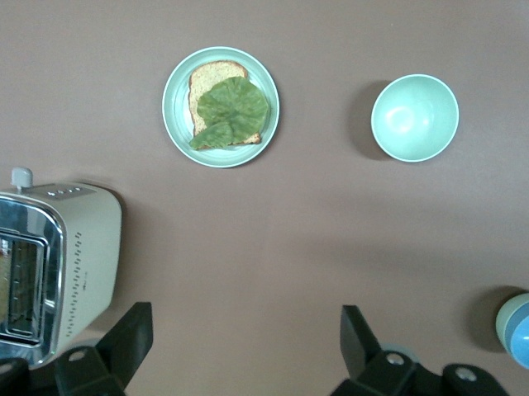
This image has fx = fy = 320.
Would moving the gripper 66 cm in its pointing direction leave it still before the toaster? Reply YES or NO.
Answer:
NO
Compared with the jaws, is the toaster on the left or the right?
Answer:
left
